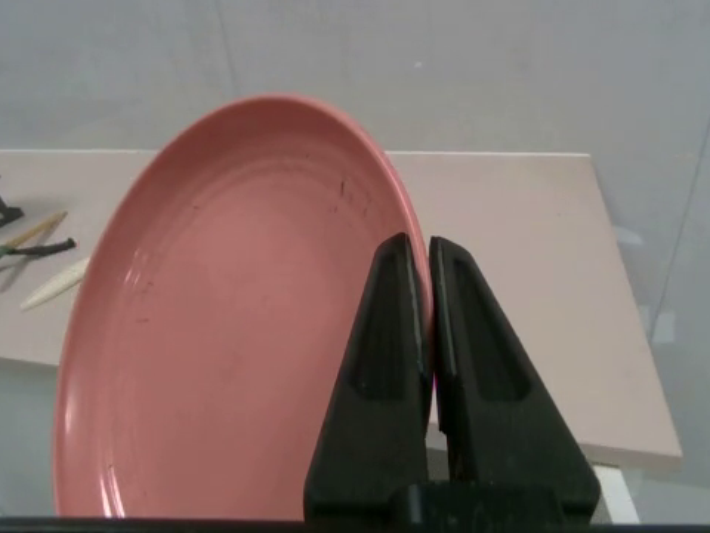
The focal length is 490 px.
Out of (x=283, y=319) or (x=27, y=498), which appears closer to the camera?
(x=283, y=319)

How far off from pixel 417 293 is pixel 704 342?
1.034m

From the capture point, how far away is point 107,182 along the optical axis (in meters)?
0.922

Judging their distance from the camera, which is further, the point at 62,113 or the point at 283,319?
the point at 62,113

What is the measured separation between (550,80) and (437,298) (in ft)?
2.466

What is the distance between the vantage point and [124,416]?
0.193m

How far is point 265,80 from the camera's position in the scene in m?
0.871

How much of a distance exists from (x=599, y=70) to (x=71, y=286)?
796 millimetres

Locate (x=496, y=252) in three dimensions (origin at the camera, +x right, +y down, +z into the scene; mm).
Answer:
(181, -18, 607)

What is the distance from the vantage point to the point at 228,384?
172mm

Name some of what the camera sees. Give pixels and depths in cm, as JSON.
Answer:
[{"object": "plate", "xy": [240, 341], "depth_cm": 17.3}]

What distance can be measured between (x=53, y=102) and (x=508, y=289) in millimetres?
1017

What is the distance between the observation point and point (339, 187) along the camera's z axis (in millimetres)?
153

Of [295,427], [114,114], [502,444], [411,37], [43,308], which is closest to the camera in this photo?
[502,444]

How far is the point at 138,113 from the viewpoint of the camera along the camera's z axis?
0.990 m

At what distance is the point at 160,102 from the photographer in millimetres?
962

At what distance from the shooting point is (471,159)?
2.752 ft

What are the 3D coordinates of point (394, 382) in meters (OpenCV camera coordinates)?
(0.007, 0.020, 0.083)
